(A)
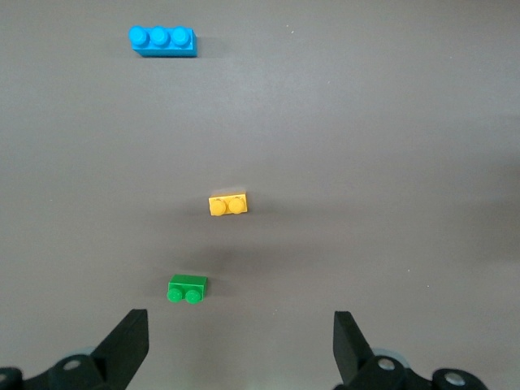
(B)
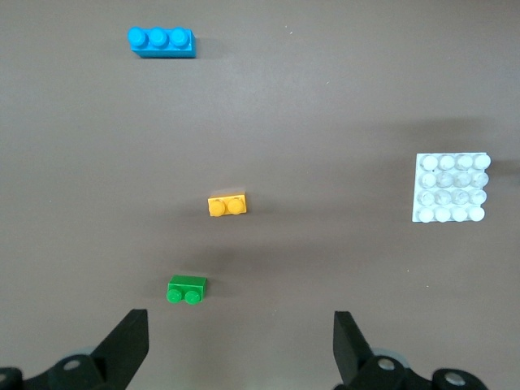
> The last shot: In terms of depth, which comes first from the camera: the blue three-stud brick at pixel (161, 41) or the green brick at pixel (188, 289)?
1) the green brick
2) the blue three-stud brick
2
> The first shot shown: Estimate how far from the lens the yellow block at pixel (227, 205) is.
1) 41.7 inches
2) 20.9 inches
2
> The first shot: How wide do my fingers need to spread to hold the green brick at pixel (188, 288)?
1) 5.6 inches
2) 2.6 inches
2
